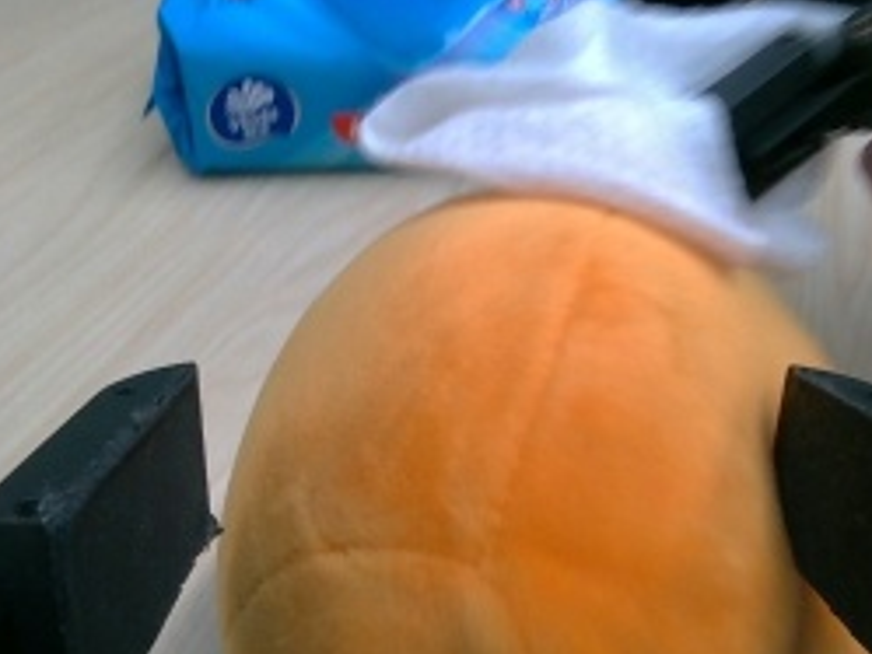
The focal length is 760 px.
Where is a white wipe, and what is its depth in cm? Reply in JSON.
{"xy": [586, 120], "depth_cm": 12.4}
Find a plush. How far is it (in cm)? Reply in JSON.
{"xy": [520, 606], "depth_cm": 7.9}
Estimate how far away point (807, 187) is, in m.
0.151
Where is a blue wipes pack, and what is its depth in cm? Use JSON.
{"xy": [302, 19], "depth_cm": 29.0}
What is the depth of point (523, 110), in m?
0.128
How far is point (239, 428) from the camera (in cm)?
23.0
